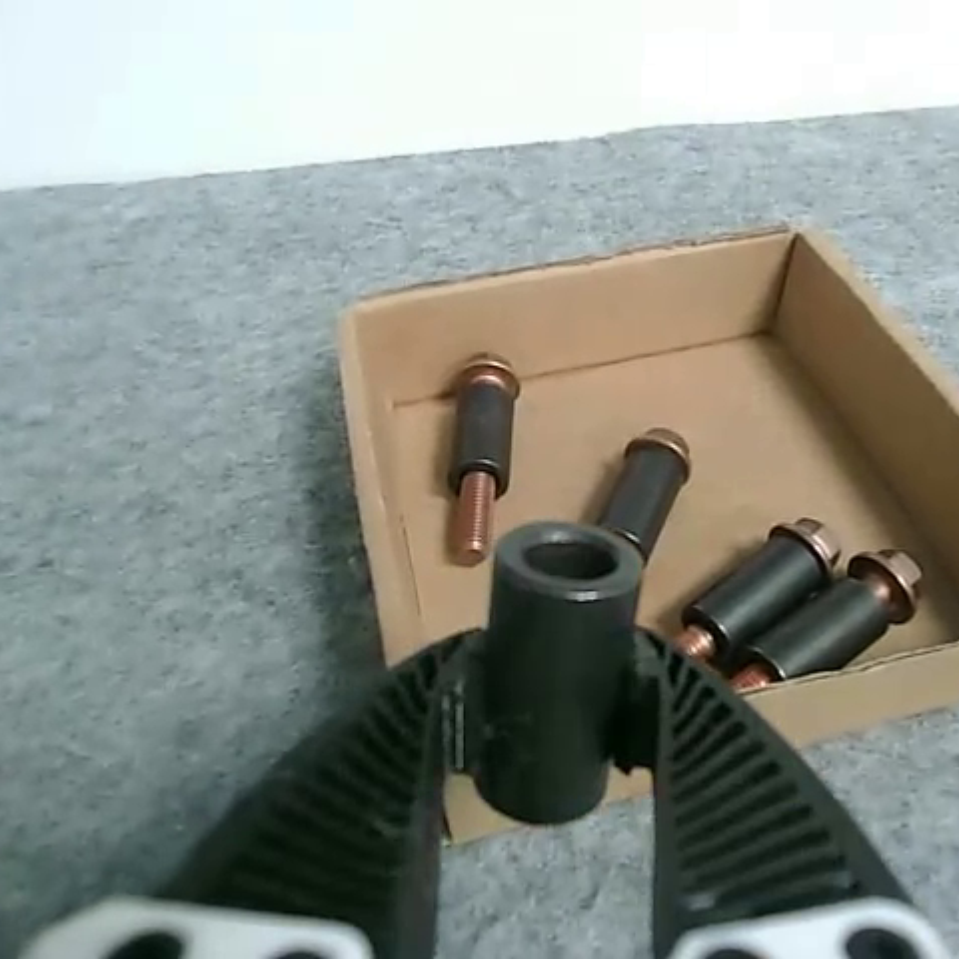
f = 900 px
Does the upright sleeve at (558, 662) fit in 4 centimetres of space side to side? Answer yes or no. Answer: Yes
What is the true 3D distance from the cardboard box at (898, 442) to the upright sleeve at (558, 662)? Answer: 17.6 centimetres
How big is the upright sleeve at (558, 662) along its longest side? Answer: 4.0 centimetres
